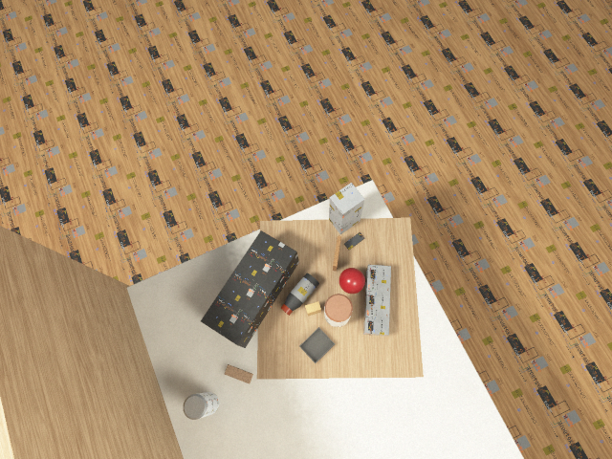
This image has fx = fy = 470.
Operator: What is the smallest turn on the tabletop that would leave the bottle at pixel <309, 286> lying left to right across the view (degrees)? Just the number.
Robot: 50
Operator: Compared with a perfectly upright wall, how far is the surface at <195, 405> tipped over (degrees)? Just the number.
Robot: 90
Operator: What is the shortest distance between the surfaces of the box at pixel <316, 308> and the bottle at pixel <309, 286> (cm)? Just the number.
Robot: 1
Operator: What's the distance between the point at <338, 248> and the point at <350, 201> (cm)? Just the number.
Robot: 14
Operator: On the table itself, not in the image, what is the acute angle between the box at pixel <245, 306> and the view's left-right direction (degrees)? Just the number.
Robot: 58
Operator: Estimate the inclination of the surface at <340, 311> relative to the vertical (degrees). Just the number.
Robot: 90
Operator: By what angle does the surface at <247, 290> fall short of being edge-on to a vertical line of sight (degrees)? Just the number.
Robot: 90
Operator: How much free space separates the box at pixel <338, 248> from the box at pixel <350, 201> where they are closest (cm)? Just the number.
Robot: 2
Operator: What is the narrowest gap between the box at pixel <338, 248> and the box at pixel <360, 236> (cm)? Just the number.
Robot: 1
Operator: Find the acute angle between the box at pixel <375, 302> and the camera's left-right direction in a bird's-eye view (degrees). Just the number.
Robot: 85
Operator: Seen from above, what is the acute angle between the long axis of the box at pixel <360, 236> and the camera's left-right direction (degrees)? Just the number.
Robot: 37
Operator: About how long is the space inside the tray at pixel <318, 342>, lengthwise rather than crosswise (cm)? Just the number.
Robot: 6
